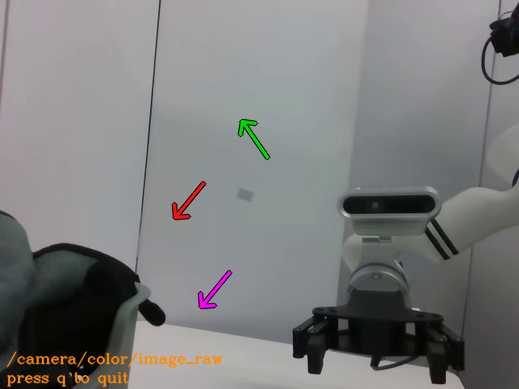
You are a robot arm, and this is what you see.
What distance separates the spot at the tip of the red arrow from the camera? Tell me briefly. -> Depth: 92.3 centimetres.
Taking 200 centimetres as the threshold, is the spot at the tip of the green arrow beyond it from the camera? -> nope
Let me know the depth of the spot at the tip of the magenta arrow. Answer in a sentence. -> It's about 92.6 centimetres away.
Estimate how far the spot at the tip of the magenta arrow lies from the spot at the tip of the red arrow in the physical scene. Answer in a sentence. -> My estimate is 17.4 centimetres.
